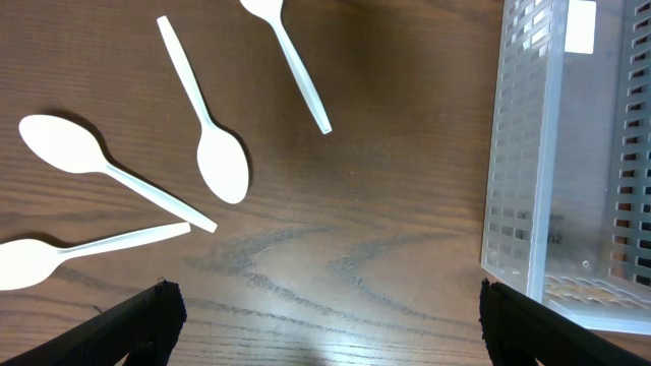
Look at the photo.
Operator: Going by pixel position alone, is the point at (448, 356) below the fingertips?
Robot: Yes.
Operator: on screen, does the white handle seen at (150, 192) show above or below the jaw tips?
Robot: Above.
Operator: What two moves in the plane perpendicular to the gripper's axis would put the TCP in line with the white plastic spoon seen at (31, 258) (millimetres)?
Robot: 246 millimetres to the left / 102 millimetres down.
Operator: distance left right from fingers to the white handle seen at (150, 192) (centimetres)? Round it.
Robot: 15 centimetres to the left.
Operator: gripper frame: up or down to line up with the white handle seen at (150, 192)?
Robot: Down.
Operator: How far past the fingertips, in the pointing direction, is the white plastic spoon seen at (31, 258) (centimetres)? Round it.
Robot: 14 centimetres.
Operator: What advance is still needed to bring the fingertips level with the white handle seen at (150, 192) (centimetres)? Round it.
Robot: 17 centimetres.
